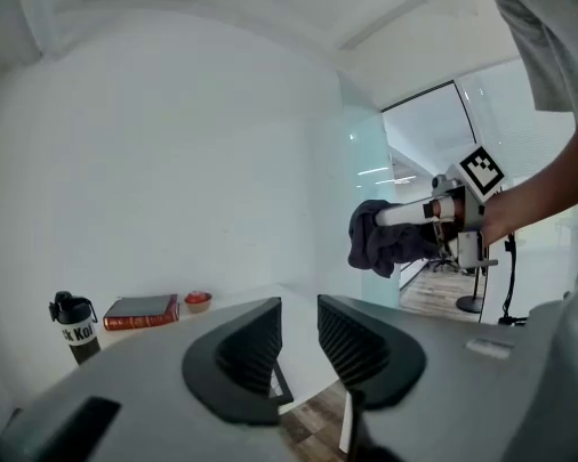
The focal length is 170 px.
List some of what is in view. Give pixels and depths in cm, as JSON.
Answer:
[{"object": "cloth", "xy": [378, 236], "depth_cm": 22.2}]

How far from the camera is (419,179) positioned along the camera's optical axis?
2405 mm

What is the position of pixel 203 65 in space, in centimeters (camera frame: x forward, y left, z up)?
(69.3, 51.1, 96.5)

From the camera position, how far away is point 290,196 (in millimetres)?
1002

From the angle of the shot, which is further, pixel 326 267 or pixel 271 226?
pixel 326 267

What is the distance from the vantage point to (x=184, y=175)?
27.60 inches

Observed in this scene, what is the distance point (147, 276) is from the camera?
0.620m

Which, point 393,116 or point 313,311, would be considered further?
point 393,116

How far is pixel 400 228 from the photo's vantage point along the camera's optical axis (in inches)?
8.13

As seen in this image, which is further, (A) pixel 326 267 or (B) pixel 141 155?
(A) pixel 326 267

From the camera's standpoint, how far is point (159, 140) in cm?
62.7

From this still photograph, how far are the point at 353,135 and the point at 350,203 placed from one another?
664 mm

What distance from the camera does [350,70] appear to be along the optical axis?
4.418 ft

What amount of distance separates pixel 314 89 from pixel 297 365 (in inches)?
65.86

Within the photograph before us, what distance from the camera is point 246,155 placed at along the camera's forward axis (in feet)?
2.812

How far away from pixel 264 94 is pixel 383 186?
1.391m

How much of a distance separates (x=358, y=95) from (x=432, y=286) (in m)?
2.773

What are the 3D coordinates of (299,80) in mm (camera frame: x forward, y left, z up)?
(1054, -81, 1169)
